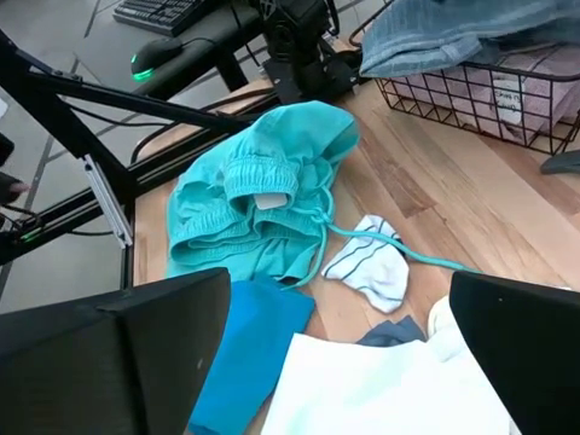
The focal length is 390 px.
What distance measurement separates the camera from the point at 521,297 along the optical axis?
0.079 m

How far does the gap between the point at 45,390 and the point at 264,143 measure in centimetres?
41.2

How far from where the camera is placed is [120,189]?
678 millimetres

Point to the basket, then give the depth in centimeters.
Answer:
[498, 90], 42.6 centimeters

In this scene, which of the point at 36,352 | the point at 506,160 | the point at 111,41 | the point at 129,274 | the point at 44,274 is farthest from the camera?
the point at 44,274

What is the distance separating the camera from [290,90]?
66.2 centimetres

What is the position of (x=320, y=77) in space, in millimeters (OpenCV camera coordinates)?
(50, -222, 623)

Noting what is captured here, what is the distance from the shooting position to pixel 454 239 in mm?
405

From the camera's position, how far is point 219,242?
503mm

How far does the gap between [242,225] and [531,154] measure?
1.142 ft

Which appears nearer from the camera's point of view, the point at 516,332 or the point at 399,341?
the point at 516,332

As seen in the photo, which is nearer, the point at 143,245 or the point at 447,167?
the point at 447,167

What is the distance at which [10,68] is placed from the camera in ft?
1.709

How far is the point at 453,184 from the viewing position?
45.1cm

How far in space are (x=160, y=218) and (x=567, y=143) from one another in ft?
1.851

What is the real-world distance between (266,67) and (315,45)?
0.575 ft

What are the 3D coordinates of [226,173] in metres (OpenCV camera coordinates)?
(-0.070, -0.049, 0.442)

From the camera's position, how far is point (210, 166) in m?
0.546
